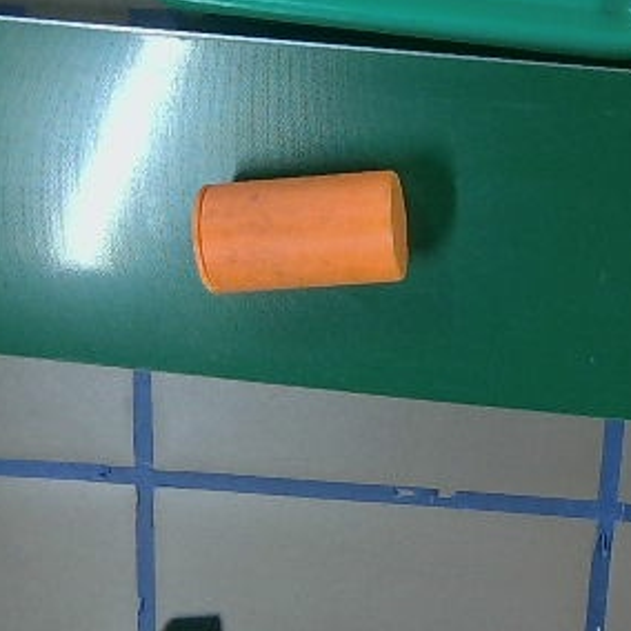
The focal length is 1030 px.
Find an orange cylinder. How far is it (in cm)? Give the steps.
Pixel: (325, 227)
Endpoints: (194, 240), (404, 225)
Span in the image = √((404 − 194)² + (240 − 225)²) = 211 px
Actual span ≈ 8.6 cm
Depth = focal length × actual span ÷ span in the image = 1030 × 8.6 ÷ 211 = 42.0 cm
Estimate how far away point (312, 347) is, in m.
0.452
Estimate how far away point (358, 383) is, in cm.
45.4
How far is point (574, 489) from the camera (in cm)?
53.4
